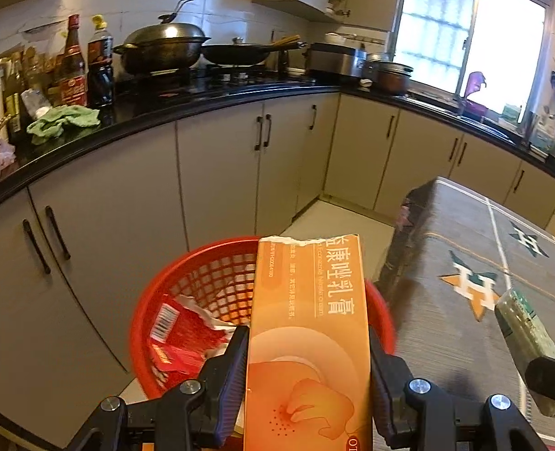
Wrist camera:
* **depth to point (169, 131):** 62.6 cm
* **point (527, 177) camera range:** 104.0 cm
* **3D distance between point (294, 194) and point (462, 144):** 96.0 cm
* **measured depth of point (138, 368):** 15.5 cm
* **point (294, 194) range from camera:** 146.2 cm
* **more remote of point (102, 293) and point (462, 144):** point (462, 144)
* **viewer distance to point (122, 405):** 6.2 cm
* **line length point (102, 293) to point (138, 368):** 55.8 cm
